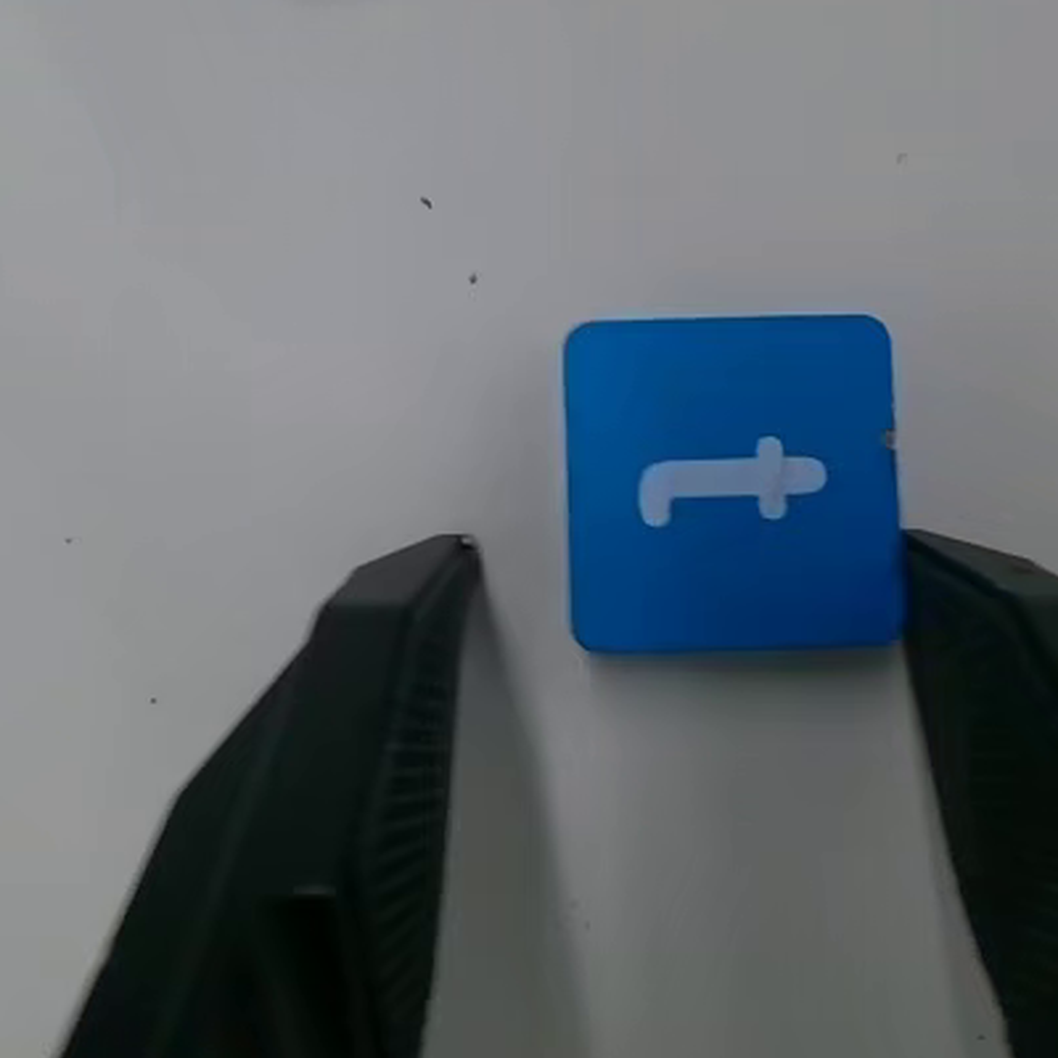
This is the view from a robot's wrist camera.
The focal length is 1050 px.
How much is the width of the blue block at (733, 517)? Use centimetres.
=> 3.0
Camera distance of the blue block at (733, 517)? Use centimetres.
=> 9.5
